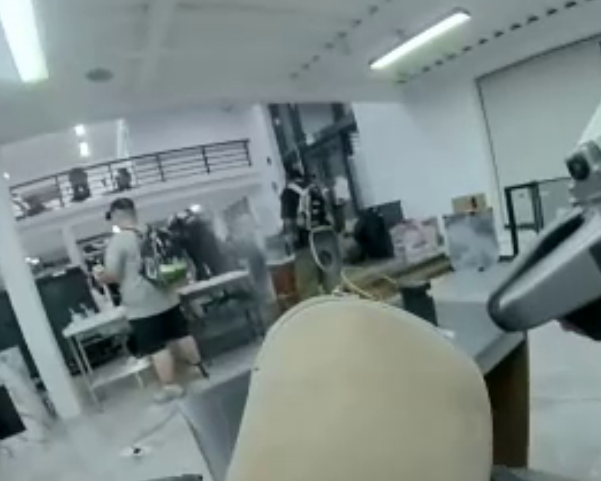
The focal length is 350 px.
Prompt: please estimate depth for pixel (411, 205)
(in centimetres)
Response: 557.7cm

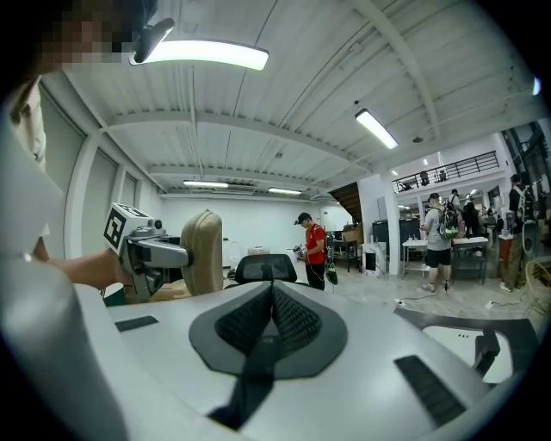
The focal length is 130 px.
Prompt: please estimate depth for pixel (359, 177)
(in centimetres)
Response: 339.6cm

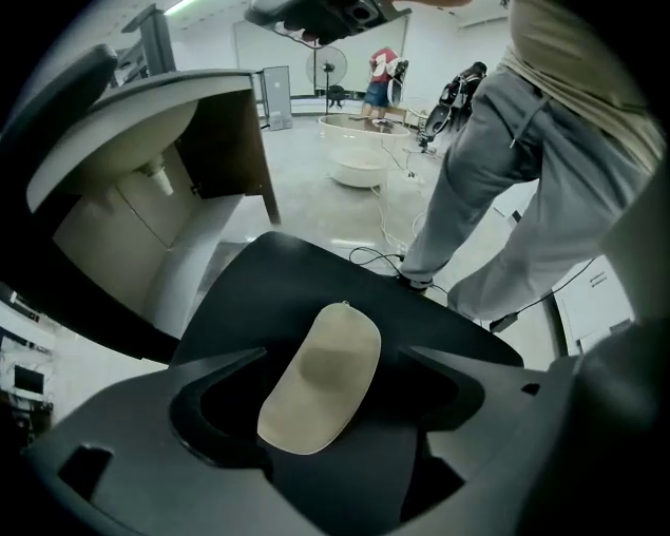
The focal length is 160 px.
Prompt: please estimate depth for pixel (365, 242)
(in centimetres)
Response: 84.0cm

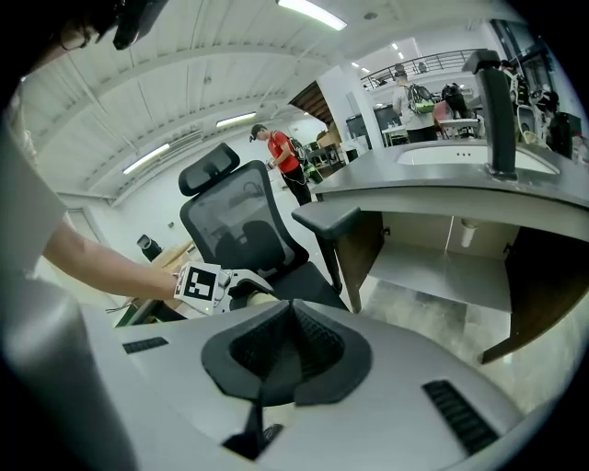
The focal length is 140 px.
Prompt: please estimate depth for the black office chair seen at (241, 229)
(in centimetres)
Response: 63.7cm

